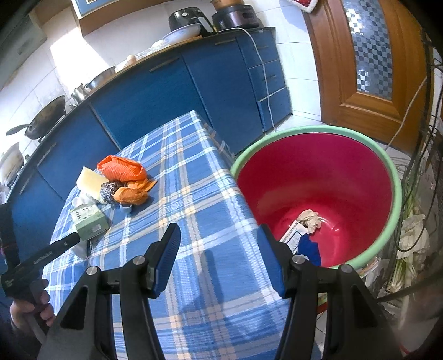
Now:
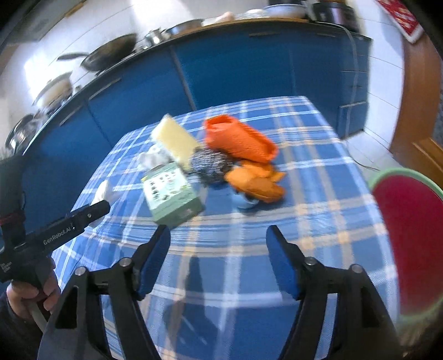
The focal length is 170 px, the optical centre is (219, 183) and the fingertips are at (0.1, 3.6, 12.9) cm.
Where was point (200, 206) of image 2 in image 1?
[109, 222]
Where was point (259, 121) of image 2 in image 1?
[152, 148]
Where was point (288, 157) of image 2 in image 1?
[163, 167]
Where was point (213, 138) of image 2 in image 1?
[104, 174]
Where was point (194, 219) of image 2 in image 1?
[107, 231]
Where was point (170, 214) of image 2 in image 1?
[82, 228]
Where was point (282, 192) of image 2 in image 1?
[144, 194]
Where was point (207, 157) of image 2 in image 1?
[106, 187]
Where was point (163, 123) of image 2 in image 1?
[83, 173]
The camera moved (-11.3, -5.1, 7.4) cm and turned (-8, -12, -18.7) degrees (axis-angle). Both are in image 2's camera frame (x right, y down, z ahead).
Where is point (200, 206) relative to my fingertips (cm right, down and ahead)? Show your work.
Same point in image 1: (109, 222)
Lens distortion: too large to triangulate
Depth by eye: about 19.0 cm
Right of the camera = (x - centre x) * depth / focal length = (200 - 219) * 19.0 / 170 = -2.1 cm
Down from the camera = (y - centre y) * depth / focal length = (206 - 183) * 19.0 / 170 = 2.6 cm
From the fingertips = (right, down, depth) - fingertips = (-2.1, 2.6, 19.0) - (0.1, 3.6, 12.9) = (-2.2, -1.0, 6.1) cm
Between the fingers? no
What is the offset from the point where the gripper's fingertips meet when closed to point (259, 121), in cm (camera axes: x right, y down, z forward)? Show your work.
Same point in image 1: (152, 148)
Lens distortion: too large to triangulate
Depth by eye: about 30.0 cm
Right of the camera: about 7.6 cm
Down from the camera: about -11.5 cm
From the fingertips = (right, down, depth) - fingertips = (7.6, -11.5, 30.0) - (0.1, 3.6, 12.9) = (7.5, -15.1, 17.1) cm
Between the fingers? no
